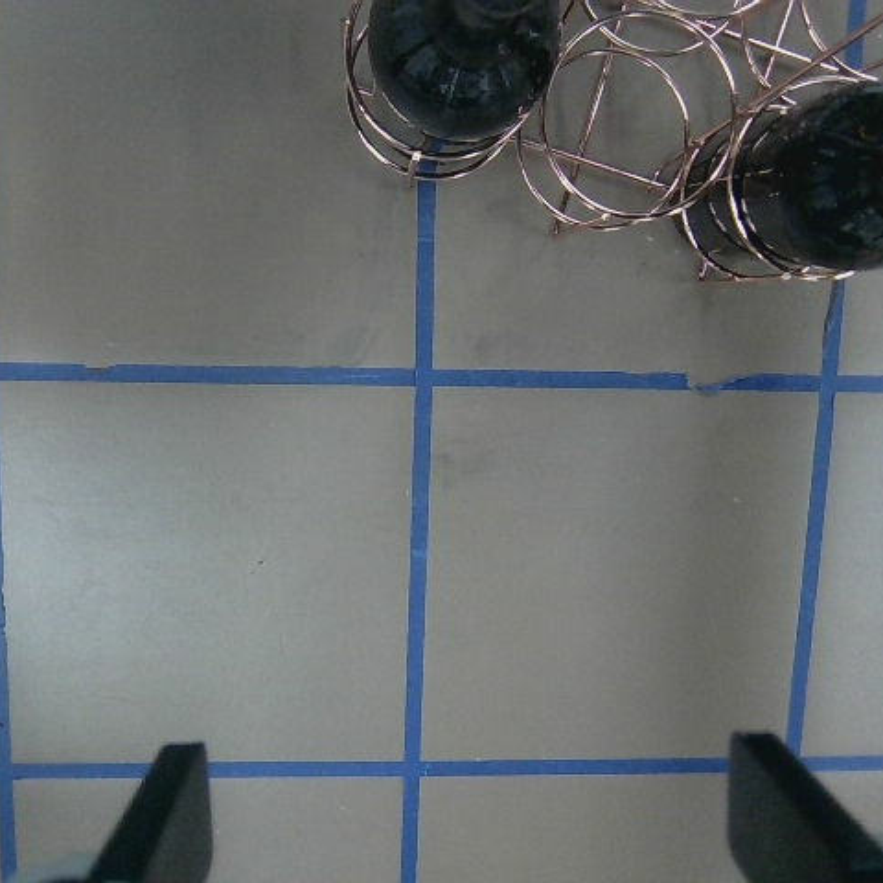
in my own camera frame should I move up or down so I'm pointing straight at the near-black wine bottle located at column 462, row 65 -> Up.
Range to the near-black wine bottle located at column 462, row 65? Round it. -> 29 cm.
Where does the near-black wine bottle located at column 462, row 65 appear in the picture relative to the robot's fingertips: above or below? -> Above.
